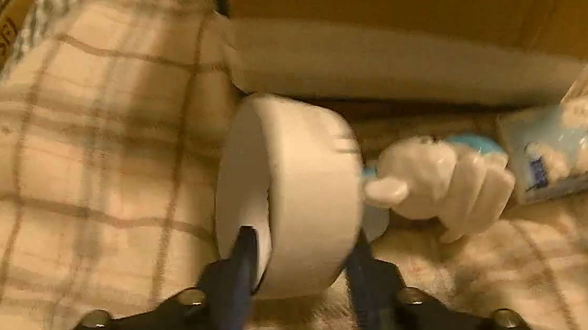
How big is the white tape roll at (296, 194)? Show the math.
Actual span ≈ 7.2 cm
Edge pixels: (275, 299), (303, 103)
Apparent span = √((303 - 275)² + (299 - 103)²) = 198 px
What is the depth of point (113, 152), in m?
0.157
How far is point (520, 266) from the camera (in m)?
0.117
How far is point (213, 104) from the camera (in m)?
0.184
